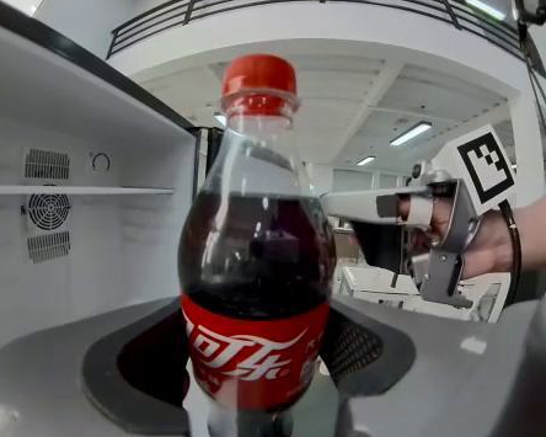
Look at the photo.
Along the viewing direction, how far away is the surface at column 397, row 297? I need it in cm. Format: JSON
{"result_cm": 120}

What distance is the surface at column 191, row 53 from the camera at? I need it in cm. Format: JSON
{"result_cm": 125}

What's the distance to the surface at column 362, row 62 from the camera position? I need it in cm. Format: JSON
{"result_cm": 150}

Who is nearer to the camera, the surface at column 149, row 75 or the surface at column 113, row 148? Format: JSON
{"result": "surface at column 113, row 148"}

For this image, determine the depth of the surface at column 387, row 154. I need it in cm. Format: JSON
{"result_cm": 423}

What is the true 3D distance from the surface at column 149, row 75 to the surface at column 191, row 53? I need it in cm. Format: JSON
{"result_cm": 66}

